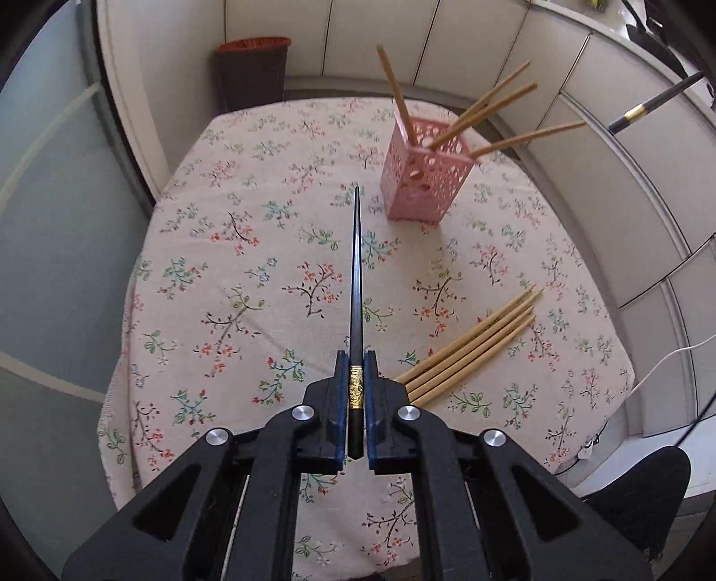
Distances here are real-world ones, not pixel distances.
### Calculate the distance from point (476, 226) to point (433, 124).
14.2 centimetres

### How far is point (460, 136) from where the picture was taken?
24.9 centimetres

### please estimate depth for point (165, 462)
15.5 centimetres

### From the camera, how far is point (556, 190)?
78.2 centimetres

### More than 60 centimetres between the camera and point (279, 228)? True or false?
False

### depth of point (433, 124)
25.5 centimetres

